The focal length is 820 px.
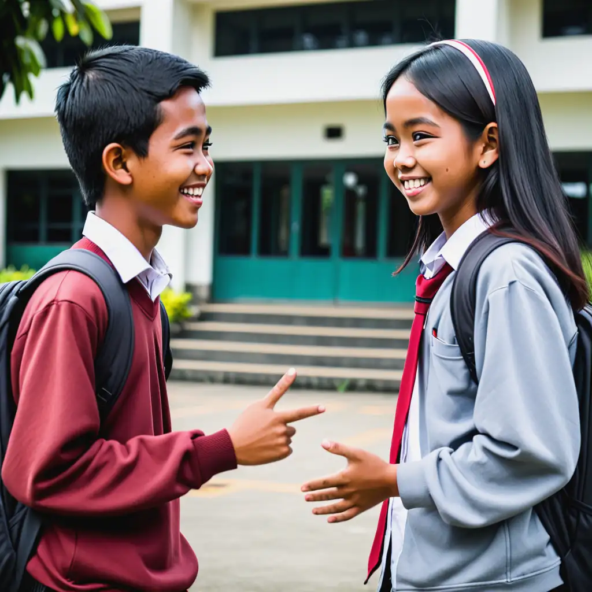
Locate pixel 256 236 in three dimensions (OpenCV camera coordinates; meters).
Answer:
(-0.70, -1.04, 14.46)

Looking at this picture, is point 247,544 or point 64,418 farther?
point 247,544

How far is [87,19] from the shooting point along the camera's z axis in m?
3.61

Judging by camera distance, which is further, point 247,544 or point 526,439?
point 247,544

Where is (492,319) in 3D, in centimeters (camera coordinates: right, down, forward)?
(34, 4, 143)

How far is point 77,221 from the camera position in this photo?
16125 mm

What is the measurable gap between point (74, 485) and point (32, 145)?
15642mm

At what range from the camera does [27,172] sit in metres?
16.4

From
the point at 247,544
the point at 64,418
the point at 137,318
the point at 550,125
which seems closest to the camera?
the point at 64,418

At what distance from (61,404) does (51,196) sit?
15.8 metres

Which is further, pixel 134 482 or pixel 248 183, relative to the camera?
pixel 248 183

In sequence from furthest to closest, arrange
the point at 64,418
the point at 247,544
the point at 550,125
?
1. the point at 550,125
2. the point at 247,544
3. the point at 64,418

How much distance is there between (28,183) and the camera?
1647cm

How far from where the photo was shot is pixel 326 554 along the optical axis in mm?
4074

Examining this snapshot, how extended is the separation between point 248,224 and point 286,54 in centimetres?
299

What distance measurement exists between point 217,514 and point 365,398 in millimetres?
5068

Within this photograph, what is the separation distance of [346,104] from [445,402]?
12.4m

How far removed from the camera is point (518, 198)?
157 centimetres

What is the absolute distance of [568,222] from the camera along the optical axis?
162 centimetres

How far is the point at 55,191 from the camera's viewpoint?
53.4 feet

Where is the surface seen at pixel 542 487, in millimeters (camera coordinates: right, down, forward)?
(425, 329, 1415)

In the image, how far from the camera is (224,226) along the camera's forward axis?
14688 millimetres

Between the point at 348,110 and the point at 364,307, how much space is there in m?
3.27
